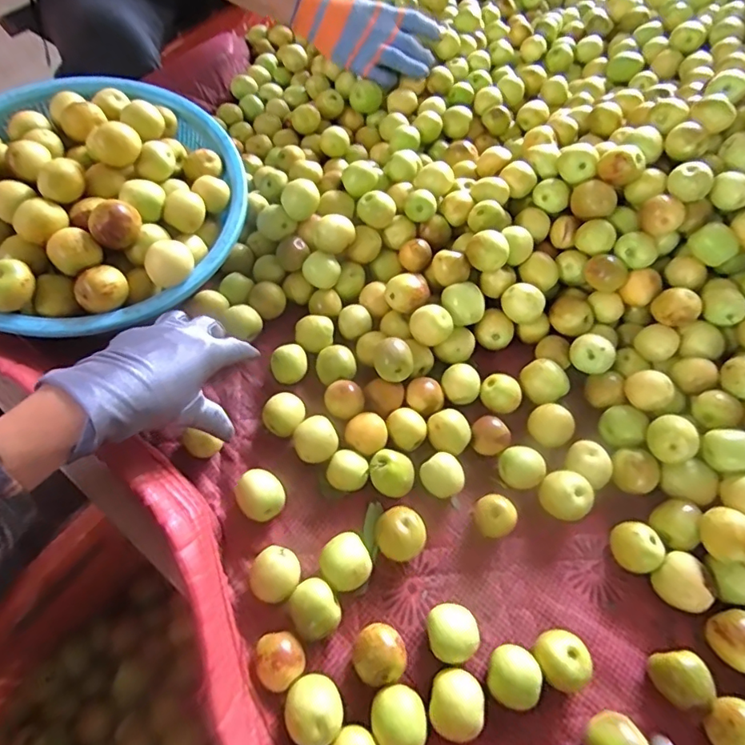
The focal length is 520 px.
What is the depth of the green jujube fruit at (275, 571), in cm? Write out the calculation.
Endpoints: (274, 545), (274, 605)
Actual size ≈ 4.1 cm
Size in the image = 605 - 545 = 60 px
Distance from the camera = focal length * actual size / size in the image = 520 * 4.1 / 60 = 35.5 cm
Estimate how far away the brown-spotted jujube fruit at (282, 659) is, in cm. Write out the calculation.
Endpoints: (279, 631), (279, 694)
Actual size ≈ 4.0 cm
Size in the image = 694 - 631 = 63 px
Distance from the camera = focal length * actual size / size in the image = 520 * 4.0 / 63 = 33.0 cm
